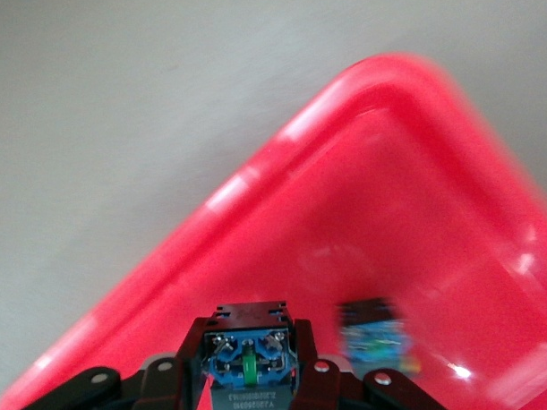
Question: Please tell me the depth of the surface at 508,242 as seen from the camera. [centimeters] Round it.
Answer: 21 centimeters from the camera.

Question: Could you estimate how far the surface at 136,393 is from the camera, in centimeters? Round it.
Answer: Around 11 centimeters.

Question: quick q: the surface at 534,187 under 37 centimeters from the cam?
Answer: yep

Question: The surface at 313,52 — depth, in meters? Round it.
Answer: 0.19 meters from the camera.

